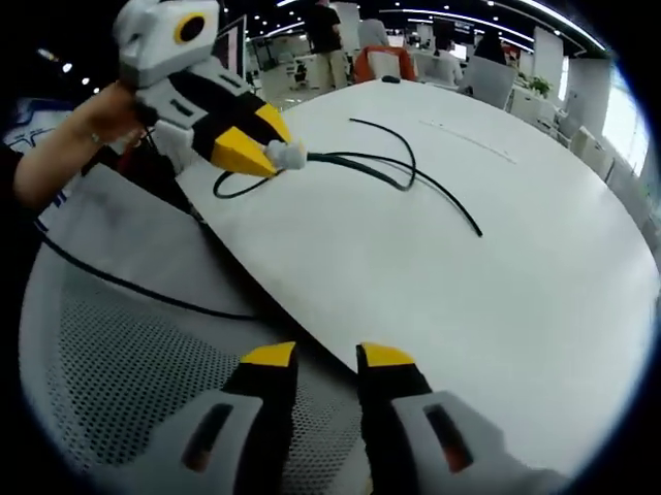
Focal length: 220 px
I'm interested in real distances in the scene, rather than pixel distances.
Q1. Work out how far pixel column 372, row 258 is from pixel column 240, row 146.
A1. 194 millimetres

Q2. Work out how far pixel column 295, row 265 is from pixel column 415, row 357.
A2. 177 millimetres

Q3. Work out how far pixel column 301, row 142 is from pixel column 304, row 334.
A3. 189 millimetres

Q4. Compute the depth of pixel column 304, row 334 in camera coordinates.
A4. 225 millimetres

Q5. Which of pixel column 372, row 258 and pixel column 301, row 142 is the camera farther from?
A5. pixel column 372, row 258

